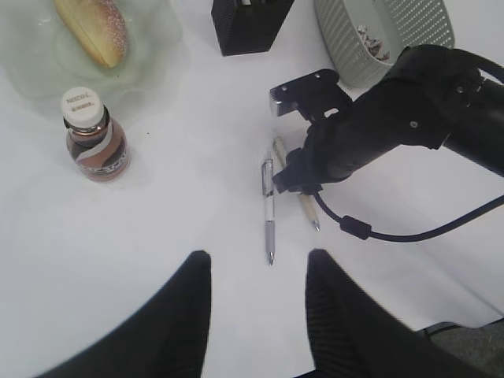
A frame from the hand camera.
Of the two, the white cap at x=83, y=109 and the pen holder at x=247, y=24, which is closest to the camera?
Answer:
The white cap
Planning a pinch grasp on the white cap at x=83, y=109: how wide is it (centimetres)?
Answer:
3.2 cm
